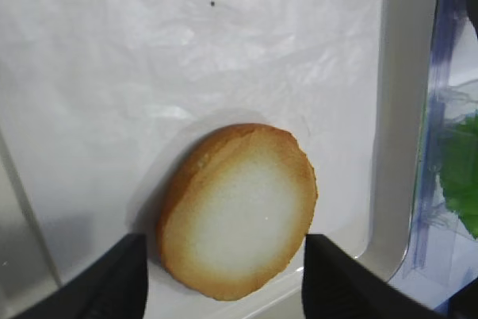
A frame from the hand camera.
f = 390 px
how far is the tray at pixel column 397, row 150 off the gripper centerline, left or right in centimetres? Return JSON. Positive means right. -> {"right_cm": 11.3}
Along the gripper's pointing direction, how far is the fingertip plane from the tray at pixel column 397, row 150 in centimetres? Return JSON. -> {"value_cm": 13.9}
